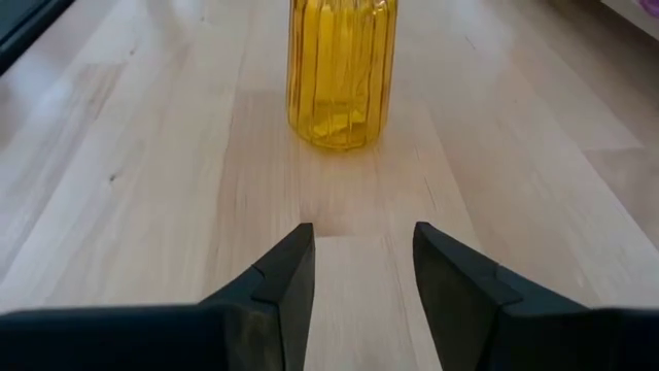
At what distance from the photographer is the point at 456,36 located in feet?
1.037

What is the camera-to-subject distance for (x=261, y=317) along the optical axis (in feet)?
0.162

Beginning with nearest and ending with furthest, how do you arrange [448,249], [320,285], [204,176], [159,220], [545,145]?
[448,249], [320,285], [159,220], [204,176], [545,145]

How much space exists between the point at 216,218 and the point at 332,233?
0.063 m

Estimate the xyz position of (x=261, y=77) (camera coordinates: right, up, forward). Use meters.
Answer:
(-0.056, 0.086, 0.265)

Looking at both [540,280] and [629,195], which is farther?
[629,195]

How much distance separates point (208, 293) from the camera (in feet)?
0.506

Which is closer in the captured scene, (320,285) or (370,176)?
(320,285)

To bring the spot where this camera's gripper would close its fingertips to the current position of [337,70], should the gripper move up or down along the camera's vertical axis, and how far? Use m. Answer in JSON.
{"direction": "up", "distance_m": 0.083}

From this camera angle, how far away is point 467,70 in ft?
0.916

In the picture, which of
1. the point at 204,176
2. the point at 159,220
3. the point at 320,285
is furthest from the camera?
the point at 204,176

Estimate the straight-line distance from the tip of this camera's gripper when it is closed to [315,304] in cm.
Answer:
5.9

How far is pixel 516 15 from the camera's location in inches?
13.72

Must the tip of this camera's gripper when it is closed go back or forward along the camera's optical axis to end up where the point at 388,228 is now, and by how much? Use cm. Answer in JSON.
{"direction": "forward", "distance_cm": 7.1}

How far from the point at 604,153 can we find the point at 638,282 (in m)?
0.096

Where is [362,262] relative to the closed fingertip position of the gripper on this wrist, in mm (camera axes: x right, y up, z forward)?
(5, -19, 57)

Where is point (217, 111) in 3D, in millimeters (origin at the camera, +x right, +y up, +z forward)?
(-81, 53, 237)

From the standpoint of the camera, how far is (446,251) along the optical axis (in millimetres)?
83

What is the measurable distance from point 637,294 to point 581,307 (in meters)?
0.146

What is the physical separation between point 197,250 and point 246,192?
42 millimetres

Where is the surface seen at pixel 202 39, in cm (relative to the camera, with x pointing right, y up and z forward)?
(-11.7, 13.3, 30.1)

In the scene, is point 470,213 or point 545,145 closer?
point 470,213

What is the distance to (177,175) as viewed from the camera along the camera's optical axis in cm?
19.9

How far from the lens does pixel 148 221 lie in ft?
0.584

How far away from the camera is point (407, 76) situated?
27.1 centimetres

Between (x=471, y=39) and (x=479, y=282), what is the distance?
12.21 inches

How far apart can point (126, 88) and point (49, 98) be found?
51 mm
